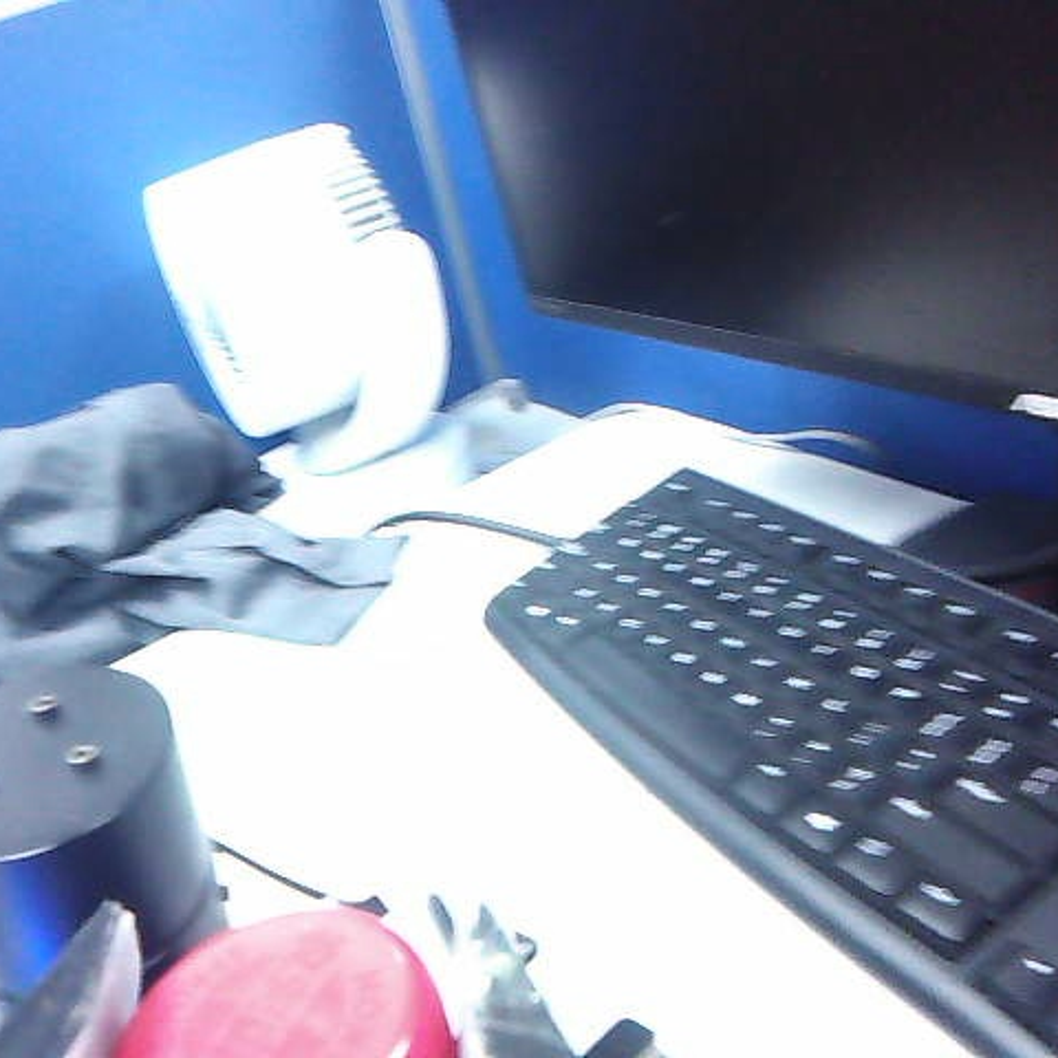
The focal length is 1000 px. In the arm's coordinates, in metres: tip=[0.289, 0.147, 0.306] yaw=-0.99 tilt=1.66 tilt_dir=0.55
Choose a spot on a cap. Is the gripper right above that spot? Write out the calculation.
Cap: pixel (298, 999)
Going straight down, the gripper lands at: (293, 915)
Offset right in the image ≈ 0.001 m
Offset up in the image ≈ -0.011 m
Image right, in the arm's axes = (cos(yaw), sin(yaw)) = (cos(-0.99), sin(-0.99)) = (0.549, -0.836)
Image up, in the arm's axes = (-sin(yaw), cos(yaw)) = (0.836, 0.549)
Move = offset right · image right + offset up · image up = 0.001 · (0.549, -0.836) + (-0.011) · (0.836, 0.549) = (-0.009, -0.007) m
Goal = tip + move = (0.289, 0.147) + (-0.009, -0.007) = (0.280, 0.140) m
Distance to move = √((-0.009)² + (-0.007)²) = 0.011 m
Lined up (within 0.02 m)? 0.011 < 0.02, so yes
